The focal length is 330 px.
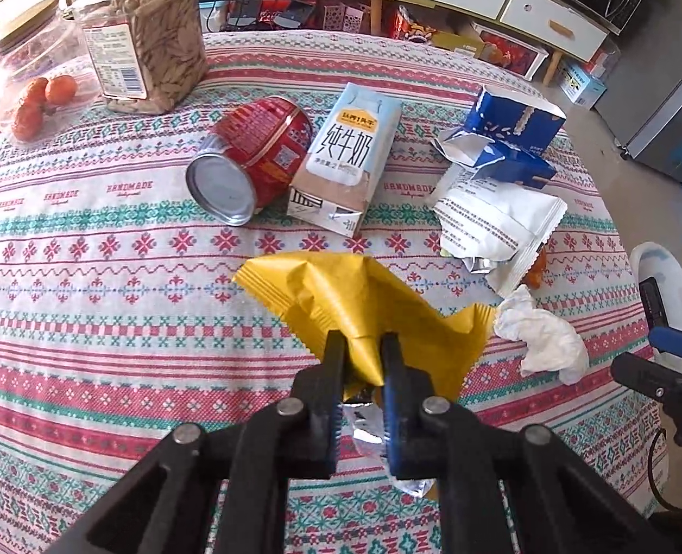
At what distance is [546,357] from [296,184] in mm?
187

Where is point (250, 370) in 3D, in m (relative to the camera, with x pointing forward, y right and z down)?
(0.173, -0.050, 0.051)

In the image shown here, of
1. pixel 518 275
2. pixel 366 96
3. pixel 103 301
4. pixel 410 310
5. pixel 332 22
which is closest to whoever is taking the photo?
pixel 410 310

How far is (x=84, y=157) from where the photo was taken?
8.18 inches

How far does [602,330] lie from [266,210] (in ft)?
0.94

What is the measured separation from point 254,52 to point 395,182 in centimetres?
21.0

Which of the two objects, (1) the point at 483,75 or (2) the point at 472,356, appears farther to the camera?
(1) the point at 483,75

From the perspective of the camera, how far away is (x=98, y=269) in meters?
0.18

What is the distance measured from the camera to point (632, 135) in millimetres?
863

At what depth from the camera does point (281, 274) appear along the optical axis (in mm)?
122

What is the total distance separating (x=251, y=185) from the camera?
171 millimetres

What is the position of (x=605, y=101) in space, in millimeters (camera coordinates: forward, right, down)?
(956, 1145, -751)

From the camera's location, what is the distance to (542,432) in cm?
6.2

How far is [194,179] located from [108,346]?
0.373ft

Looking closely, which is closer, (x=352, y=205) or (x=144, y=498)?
(x=144, y=498)

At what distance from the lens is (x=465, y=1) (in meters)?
0.72

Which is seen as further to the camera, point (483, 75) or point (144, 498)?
point (483, 75)

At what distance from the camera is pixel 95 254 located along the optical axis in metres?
0.18

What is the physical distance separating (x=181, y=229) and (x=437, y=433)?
18.9 cm

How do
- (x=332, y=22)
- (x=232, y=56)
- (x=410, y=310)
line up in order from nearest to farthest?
(x=410, y=310), (x=232, y=56), (x=332, y=22)

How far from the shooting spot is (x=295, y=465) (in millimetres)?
65

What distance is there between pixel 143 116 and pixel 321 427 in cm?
29.2

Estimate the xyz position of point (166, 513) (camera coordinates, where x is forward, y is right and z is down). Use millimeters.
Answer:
(44, -33, 45)
